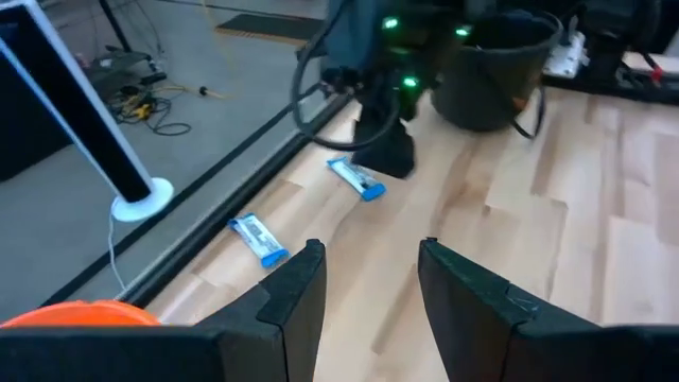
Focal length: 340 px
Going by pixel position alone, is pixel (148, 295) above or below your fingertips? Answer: below
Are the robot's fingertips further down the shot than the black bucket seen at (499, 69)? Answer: yes
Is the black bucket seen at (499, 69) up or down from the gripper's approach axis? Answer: up
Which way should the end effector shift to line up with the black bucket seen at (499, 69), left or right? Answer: right
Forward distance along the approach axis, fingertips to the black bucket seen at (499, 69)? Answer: around 0.364 m
